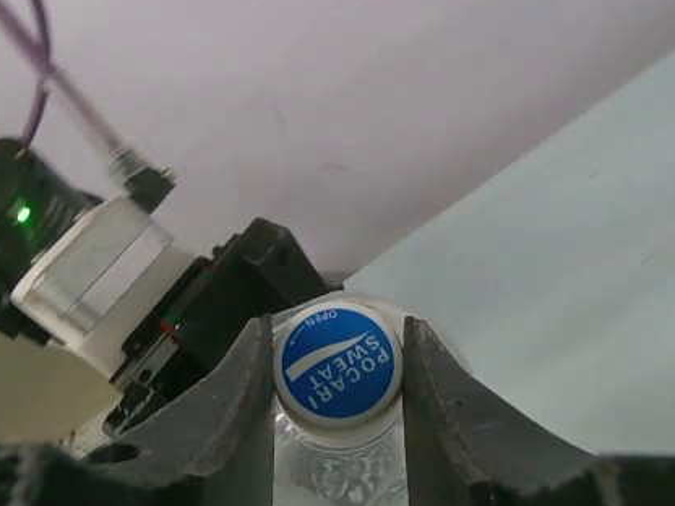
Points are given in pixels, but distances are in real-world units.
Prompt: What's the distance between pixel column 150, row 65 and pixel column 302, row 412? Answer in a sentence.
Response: The segment joining pixel column 150, row 65 and pixel column 302, row 412 has a length of 66.4 cm.

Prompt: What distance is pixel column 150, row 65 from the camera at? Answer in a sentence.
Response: In camera coordinates, pixel column 150, row 65 has a depth of 71.4 cm.

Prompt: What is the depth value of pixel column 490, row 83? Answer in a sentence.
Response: From the viewpoint of this photo, pixel column 490, row 83 is 78.3 cm away.

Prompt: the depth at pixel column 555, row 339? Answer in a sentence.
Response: Along the camera's viewing axis, pixel column 555, row 339 is 58.8 cm out.

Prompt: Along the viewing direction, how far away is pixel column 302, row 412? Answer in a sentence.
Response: Measured from the camera, pixel column 302, row 412 is 13.0 cm away.

